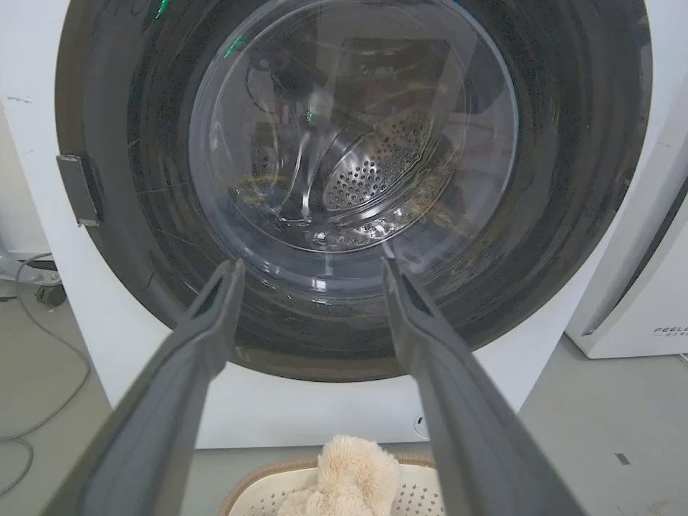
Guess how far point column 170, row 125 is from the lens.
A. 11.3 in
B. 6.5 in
A. 11.3 in
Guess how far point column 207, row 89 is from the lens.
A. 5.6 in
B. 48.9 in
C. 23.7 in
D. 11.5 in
D. 11.5 in
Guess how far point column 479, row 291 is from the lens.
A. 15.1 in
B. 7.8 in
A. 15.1 in
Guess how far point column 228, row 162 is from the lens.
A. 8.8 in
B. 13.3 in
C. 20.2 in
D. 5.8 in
B. 13.3 in
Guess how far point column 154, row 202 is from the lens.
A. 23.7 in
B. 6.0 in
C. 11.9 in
C. 11.9 in
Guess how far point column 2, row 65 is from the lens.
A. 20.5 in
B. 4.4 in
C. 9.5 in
C. 9.5 in
